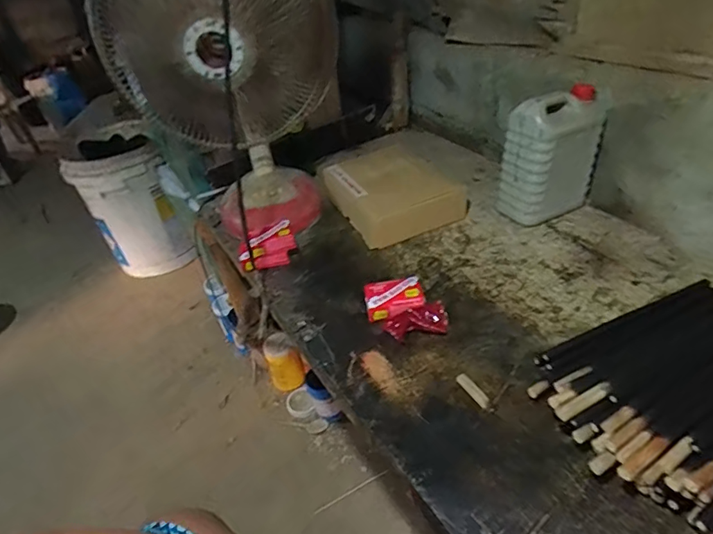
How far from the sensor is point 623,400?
562mm

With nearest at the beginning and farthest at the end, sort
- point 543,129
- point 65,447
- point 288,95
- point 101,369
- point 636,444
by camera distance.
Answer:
point 636,444 < point 543,129 < point 288,95 < point 65,447 < point 101,369

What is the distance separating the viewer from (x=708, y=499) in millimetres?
469

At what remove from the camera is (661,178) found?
0.892 meters

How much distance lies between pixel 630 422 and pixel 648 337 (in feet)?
0.612

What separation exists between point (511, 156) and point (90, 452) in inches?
50.61

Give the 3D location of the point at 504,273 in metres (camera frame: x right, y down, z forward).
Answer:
(0.260, 0.011, 0.861)

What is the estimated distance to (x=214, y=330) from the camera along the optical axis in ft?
5.228

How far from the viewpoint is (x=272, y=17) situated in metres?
0.788

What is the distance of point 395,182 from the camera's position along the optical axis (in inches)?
41.44

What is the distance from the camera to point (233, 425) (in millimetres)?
1345

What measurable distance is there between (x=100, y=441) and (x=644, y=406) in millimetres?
1325

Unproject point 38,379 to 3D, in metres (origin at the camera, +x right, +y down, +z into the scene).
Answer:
(-0.952, 0.338, 1.470)

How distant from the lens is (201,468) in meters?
1.280

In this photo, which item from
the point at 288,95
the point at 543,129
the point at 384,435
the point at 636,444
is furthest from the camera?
the point at 288,95

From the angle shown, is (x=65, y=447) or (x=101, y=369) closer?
(x=65, y=447)

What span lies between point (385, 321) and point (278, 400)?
2.332 ft

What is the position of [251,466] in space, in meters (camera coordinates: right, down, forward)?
(-0.269, 0.512, 1.256)

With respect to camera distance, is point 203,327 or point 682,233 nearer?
point 682,233

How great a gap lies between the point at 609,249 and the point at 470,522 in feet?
1.925

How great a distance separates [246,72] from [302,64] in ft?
0.356

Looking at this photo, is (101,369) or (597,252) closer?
(597,252)

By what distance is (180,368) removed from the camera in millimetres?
1500
